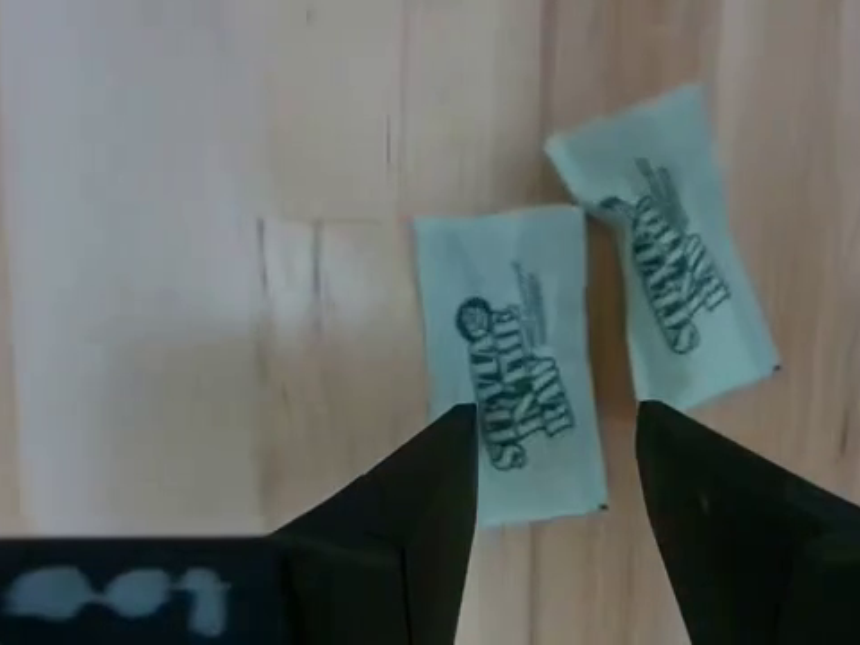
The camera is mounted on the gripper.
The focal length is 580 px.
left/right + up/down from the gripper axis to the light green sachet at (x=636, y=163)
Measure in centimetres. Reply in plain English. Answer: To center the light green sachet at (x=636, y=163) on the tool axis, the gripper moves 1.3 centimetres to the right and 4.7 centimetres up.
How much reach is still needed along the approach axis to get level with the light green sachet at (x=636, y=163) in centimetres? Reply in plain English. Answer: The along-axis distance from the fingertips to the light green sachet at (x=636, y=163) works out to 1.4 centimetres.
